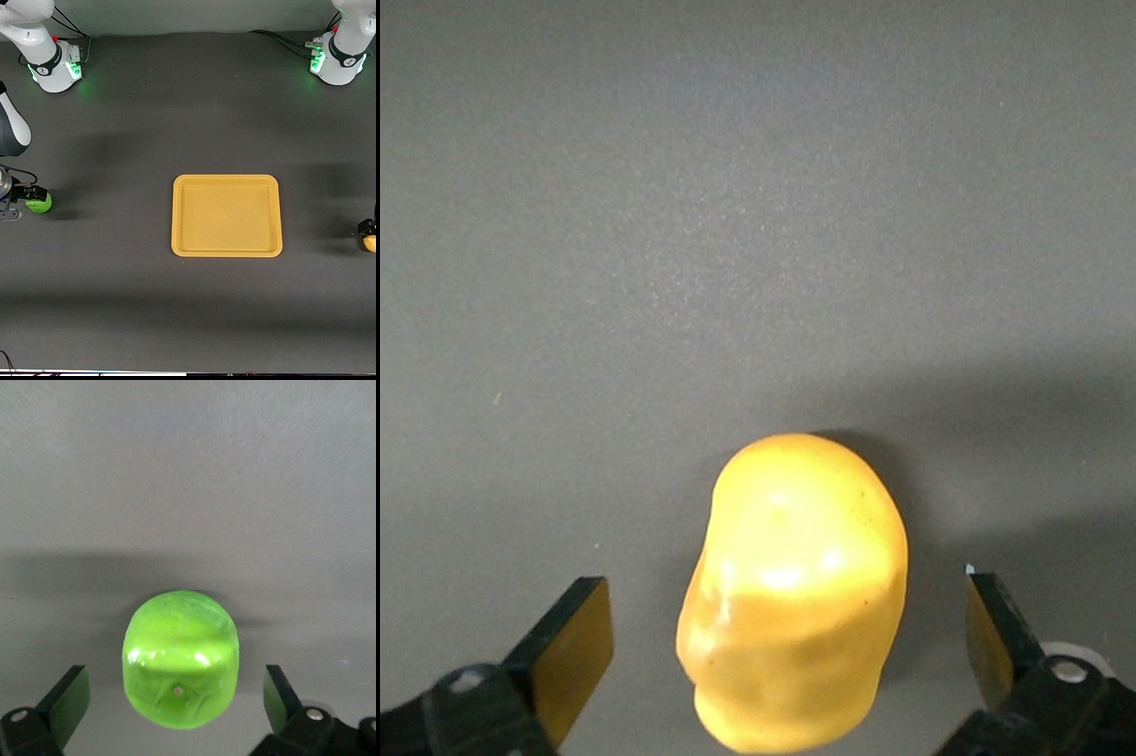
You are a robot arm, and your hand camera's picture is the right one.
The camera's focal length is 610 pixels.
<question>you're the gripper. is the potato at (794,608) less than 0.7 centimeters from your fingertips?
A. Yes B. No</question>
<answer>B. No</answer>
